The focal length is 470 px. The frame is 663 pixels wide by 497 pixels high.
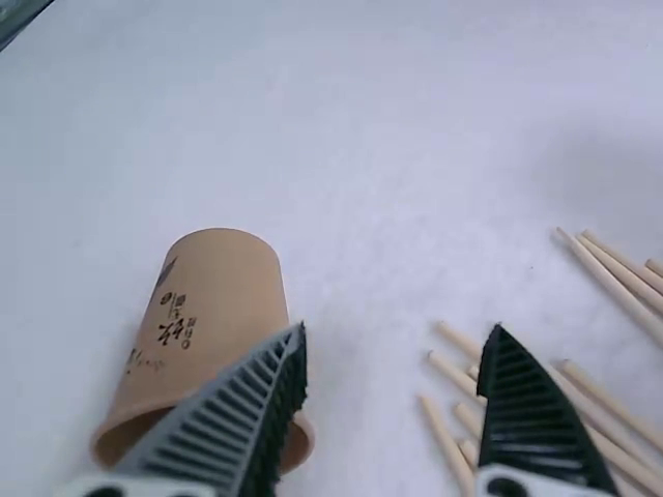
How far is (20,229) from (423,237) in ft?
0.822

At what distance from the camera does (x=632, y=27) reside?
32.3 cm

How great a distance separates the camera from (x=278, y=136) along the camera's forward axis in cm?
31.2

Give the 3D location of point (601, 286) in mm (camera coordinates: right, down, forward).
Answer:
(122, 17, 213)

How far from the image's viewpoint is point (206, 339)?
14.7cm

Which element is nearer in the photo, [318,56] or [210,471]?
[210,471]

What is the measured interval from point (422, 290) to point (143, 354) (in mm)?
129

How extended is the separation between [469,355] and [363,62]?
0.237 meters

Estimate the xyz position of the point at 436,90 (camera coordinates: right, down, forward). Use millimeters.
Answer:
(70, -107, 314)

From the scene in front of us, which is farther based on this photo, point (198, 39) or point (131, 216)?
point (198, 39)

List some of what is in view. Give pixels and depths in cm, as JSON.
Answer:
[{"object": "scattered wooden chopsticks", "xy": [611, 281], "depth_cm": 21.1}]

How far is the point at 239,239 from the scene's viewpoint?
7.45 inches

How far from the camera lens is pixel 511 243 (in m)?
0.233

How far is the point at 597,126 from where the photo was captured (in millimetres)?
271

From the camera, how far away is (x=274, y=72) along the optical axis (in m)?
0.358

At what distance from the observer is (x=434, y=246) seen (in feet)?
0.786

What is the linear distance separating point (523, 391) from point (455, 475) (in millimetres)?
96

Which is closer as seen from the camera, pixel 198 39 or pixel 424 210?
pixel 424 210
